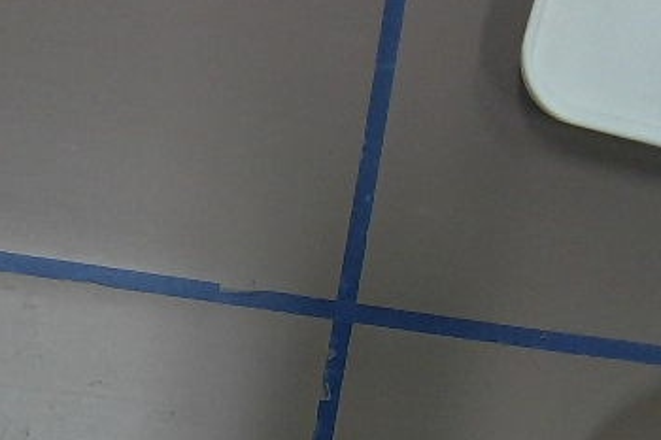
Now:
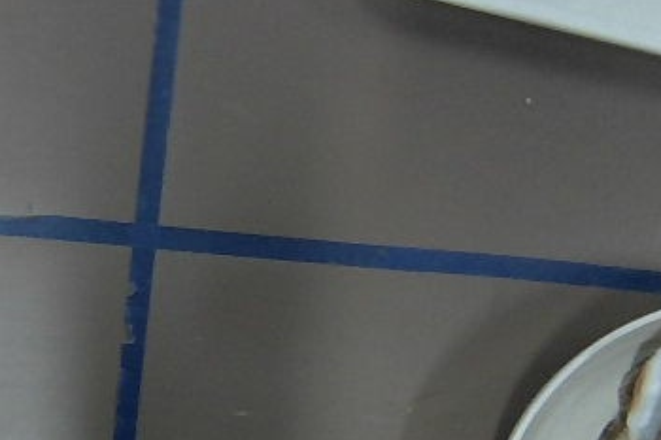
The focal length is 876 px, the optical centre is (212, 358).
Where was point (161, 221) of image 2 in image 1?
[358, 300]
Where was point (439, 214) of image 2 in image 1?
[594, 305]
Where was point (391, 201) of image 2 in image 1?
[554, 292]
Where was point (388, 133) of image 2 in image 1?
[552, 236]
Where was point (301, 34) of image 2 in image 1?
[483, 156]
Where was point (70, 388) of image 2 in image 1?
[274, 433]
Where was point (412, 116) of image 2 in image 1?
[574, 223]
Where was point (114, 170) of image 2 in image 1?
[323, 258]
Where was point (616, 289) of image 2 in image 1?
out of view
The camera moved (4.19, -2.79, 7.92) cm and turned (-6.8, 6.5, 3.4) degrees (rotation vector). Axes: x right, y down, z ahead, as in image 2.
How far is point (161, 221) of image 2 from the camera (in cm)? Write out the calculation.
In image 1: (358, 300)
Lens distortion: small
Without the rotation = (358, 300) rotated by (6.8, -6.5, -3.4) degrees = (252, 190)
Shift in x = 252 − 161 = 91 px
Pixels from centre = 252 − 212 = 40 px
Depth = (focal length × move right − pixels from centre × move ahead) / shift = (876 × 4.19 − 40 × 7.92) / 91 = (3670.44 − 316.8) / 91 = 3353.64 / 91 = 36.9 cm
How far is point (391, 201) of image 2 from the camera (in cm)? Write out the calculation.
In image 1: (554, 292)
Lens distortion: small
Without the rotation = (554, 292) rotated by (6.8, -6.5, -3.4) degrees = (441, 173)
Shift in x = 441 − 391 = 50 px
Pixels from centre = 441 − 212 = 229 px
Depth = (focal length × move right − pixels from centre × move ahead) / shift = (876 × 4.19 − 229 × 7.92) / 50 = (3670.44 − 1813.68) / 50 = 1856.76 / 50 = 37.1 cm
